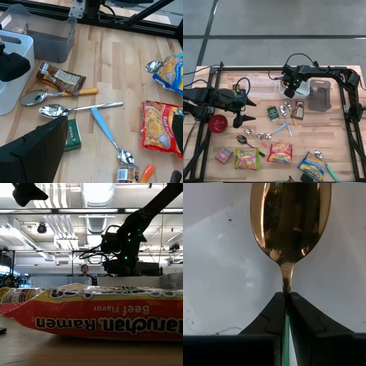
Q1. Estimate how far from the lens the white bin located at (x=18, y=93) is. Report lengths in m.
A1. 0.386 metres

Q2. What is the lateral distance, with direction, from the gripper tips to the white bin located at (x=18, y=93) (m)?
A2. 0.217 metres to the left

